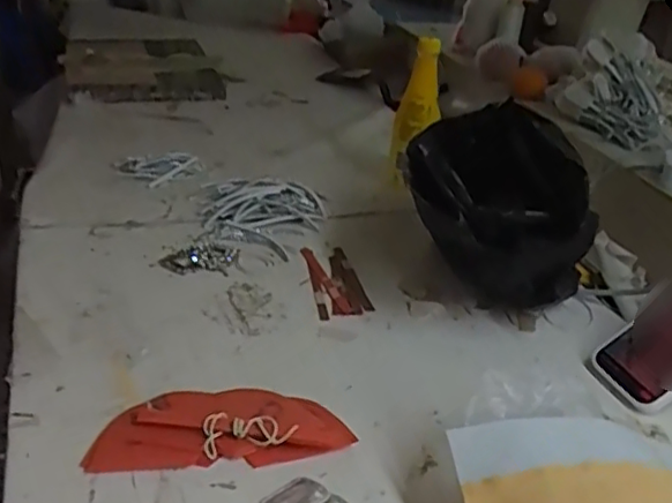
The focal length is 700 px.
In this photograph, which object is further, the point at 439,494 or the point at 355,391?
the point at 355,391

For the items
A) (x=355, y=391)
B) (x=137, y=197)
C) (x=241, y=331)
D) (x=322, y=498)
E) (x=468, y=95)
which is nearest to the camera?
(x=322, y=498)

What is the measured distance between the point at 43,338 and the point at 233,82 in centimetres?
96.5

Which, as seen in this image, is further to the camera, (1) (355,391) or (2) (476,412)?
(1) (355,391)

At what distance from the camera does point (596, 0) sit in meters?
1.513

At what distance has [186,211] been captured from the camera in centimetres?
92.1

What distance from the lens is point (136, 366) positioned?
0.628 m

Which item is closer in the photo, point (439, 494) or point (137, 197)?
point (439, 494)

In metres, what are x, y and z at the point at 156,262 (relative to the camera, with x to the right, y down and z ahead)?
(-0.202, 0.012, 0.792)

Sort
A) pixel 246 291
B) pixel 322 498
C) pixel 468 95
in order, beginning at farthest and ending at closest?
pixel 468 95 → pixel 246 291 → pixel 322 498

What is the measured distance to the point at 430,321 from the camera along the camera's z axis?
73.0 centimetres

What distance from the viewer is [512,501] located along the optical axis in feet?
1.544

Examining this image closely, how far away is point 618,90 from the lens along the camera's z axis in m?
1.109

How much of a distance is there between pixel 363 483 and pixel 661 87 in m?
0.922

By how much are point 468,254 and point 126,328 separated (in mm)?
336

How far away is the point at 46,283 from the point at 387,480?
1.351 ft

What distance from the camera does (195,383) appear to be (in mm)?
612

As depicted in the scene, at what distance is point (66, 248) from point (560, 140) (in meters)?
0.576

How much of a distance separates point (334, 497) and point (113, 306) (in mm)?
316

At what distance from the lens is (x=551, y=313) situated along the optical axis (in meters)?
0.762

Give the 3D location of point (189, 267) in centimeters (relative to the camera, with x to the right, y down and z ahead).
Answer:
(-16.6, 1.8, 79.6)

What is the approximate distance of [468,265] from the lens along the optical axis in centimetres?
70.2

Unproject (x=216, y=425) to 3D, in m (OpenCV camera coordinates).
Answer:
(-0.094, 0.136, 0.551)
